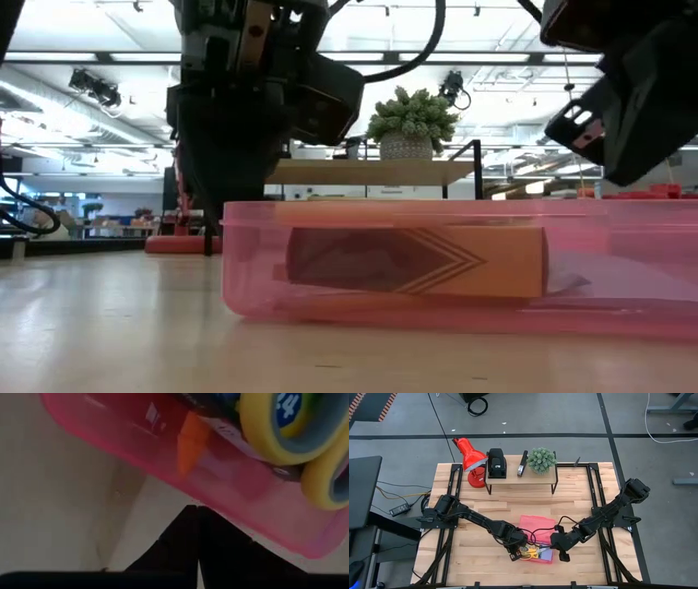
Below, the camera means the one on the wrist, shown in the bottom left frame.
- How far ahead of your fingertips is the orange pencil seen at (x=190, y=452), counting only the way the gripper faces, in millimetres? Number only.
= 20
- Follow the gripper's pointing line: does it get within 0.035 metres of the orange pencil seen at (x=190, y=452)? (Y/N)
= Y
